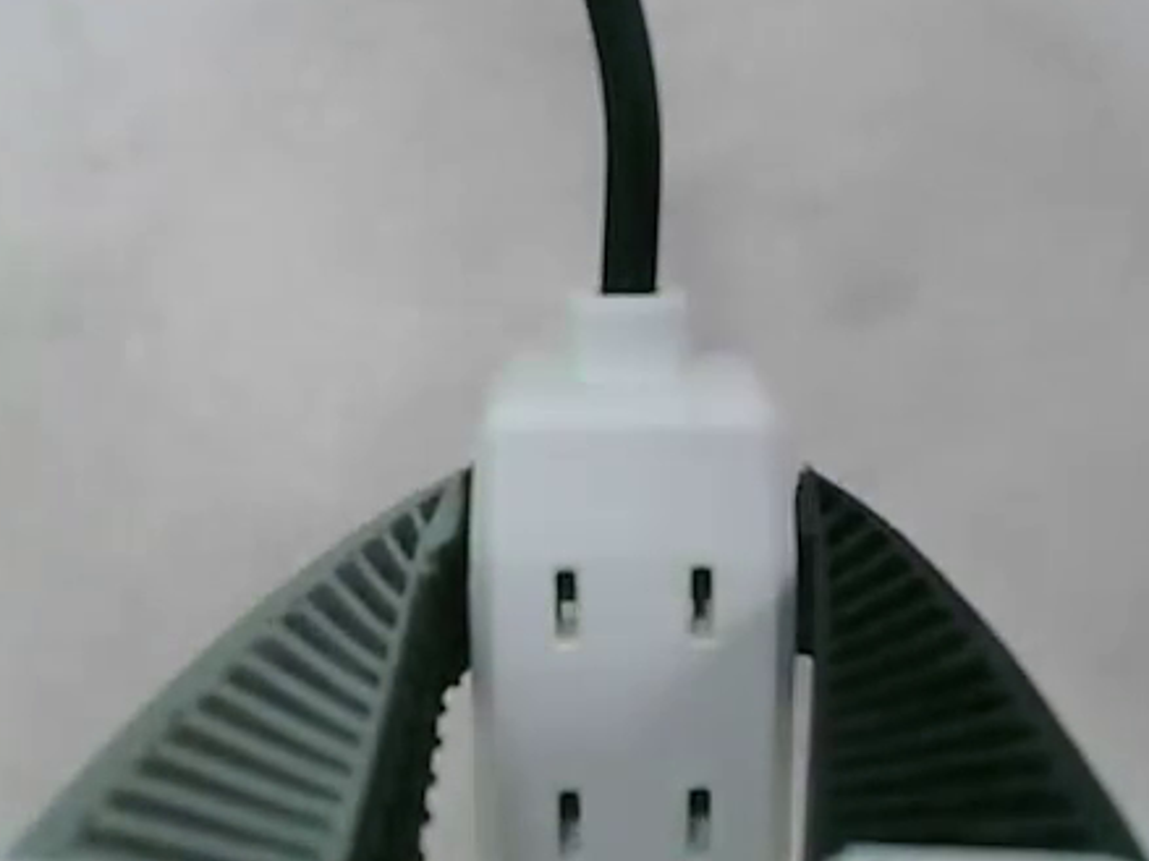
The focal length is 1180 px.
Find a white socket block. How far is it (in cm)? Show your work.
Pixel: (634, 474)
Endpoints: (472, 592), (791, 592)
Span in the image = 791 − 472 = 319 px
True span ≈ 3.0 cm
Distance = focal length × true span / span in the image = 1180 × 3.0 / 319 = 11.1 cm
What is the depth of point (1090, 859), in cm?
7.9
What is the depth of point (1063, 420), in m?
0.142
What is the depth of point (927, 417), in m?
0.145
